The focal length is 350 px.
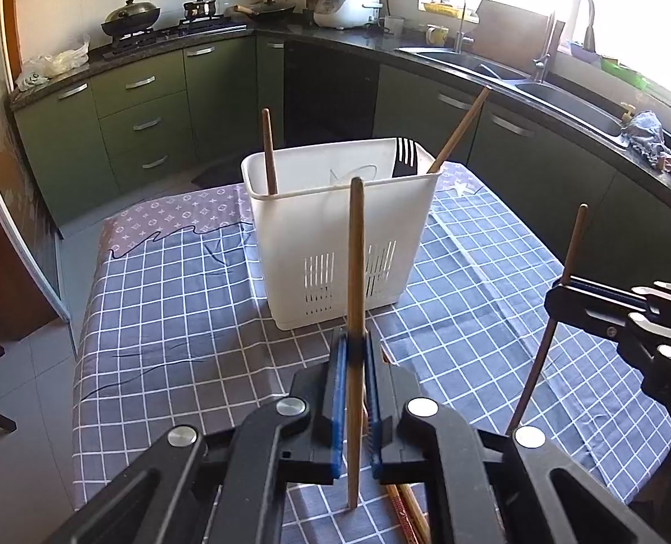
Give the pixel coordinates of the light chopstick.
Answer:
[355, 248]

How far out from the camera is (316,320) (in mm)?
330

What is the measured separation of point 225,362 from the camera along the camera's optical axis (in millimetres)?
299

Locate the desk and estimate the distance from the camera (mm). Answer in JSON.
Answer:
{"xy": [160, 315], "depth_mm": 329}

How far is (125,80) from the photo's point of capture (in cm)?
117.0

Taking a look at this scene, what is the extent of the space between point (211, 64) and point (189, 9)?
1.312ft

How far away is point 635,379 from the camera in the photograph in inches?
10.90

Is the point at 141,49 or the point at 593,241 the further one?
the point at 141,49

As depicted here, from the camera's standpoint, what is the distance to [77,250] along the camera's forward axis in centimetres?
136.1

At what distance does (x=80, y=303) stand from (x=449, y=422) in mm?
1549

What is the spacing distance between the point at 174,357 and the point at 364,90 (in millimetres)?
1117

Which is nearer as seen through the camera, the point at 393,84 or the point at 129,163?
the point at 393,84

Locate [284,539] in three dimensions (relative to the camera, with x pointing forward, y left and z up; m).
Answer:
(0.196, 0.040, -0.197)

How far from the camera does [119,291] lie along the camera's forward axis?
1.137 feet

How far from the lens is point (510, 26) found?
0.985m

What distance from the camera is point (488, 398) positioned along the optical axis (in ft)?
0.919

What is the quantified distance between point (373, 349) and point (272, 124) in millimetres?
1855

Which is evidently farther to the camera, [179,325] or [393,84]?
[393,84]

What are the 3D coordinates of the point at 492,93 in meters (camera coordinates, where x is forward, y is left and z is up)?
(0.751, -0.410, 0.467)
